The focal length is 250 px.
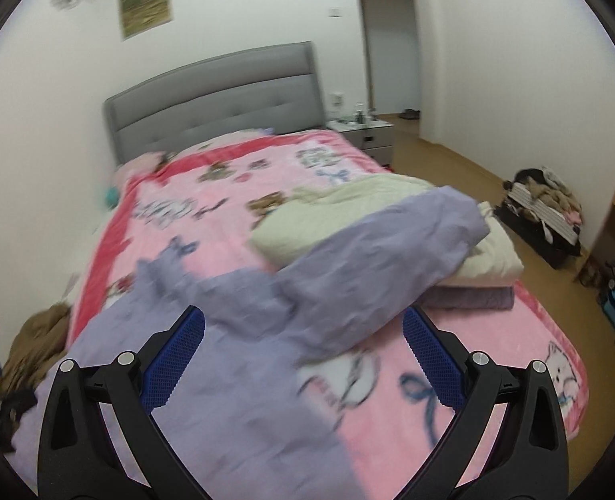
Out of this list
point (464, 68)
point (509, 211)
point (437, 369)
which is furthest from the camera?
point (464, 68)

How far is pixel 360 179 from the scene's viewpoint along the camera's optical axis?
53.0cm

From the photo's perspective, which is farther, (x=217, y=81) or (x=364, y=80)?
(x=364, y=80)

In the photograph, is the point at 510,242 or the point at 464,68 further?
the point at 464,68

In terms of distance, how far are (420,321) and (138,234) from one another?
3.189 ft

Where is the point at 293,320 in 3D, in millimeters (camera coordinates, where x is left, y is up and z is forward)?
(26, -129, 436)

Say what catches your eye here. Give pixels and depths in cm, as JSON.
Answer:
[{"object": "cream garment", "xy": [344, 210], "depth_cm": 49.2}, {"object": "jacket", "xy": [224, 366], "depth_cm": 37.9}]

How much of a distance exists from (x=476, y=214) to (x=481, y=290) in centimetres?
16.1

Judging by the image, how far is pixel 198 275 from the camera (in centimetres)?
59.1

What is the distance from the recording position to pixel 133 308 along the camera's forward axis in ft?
1.465

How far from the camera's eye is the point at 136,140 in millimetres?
1286

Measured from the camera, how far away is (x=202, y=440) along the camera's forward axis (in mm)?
261

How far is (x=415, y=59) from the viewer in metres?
2.838

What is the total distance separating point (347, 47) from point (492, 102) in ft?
4.407

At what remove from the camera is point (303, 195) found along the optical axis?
589 millimetres

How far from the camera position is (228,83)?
1321mm

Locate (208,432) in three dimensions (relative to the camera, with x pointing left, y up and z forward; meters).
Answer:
(0.148, -0.281, 0.274)

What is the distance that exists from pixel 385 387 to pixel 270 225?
0.381 metres
